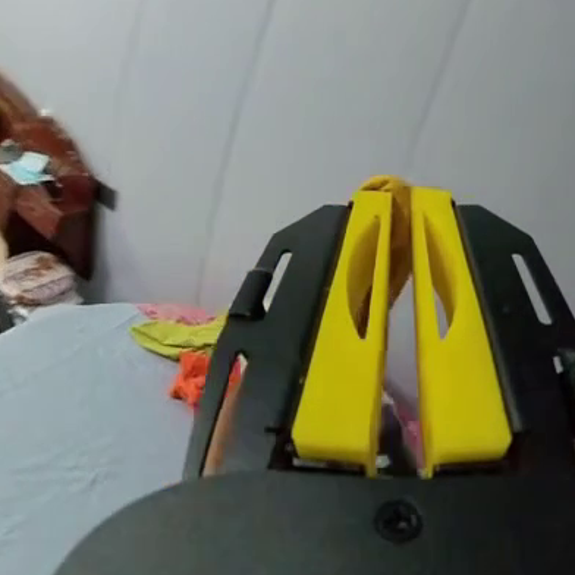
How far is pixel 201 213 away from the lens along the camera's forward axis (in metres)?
1.421

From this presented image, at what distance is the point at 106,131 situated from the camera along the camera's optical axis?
4.932ft

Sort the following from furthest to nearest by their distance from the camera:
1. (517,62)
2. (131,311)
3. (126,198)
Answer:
(126,198), (131,311), (517,62)

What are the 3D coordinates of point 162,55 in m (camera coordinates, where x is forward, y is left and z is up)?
(1.261, 0.468, 0.749)

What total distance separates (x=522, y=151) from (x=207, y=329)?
3.256ft

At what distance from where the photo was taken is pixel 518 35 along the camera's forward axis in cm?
77.6

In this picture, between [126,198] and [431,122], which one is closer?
[431,122]

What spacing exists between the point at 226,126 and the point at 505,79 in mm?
843

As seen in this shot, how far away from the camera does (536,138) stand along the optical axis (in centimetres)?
86.2

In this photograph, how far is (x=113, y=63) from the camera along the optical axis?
1374mm

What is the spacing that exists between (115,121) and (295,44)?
0.801 m

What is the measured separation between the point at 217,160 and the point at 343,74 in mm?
503

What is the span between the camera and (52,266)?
5.495 feet

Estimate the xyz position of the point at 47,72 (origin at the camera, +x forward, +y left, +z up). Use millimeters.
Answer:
(1574, 1131, 859)

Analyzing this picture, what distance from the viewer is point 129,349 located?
1.175 metres

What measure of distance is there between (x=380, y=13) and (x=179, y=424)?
1.162 metres

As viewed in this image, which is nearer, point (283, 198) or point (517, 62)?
point (517, 62)

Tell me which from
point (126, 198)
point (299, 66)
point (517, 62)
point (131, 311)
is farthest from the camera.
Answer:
point (126, 198)

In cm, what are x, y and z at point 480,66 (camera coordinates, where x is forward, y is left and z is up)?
(85.3, -46.7, 54.8)

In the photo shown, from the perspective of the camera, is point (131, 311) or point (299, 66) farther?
point (131, 311)

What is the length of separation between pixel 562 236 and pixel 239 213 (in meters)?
0.982

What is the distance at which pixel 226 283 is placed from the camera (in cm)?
148.2

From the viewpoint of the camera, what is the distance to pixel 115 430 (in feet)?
3.111
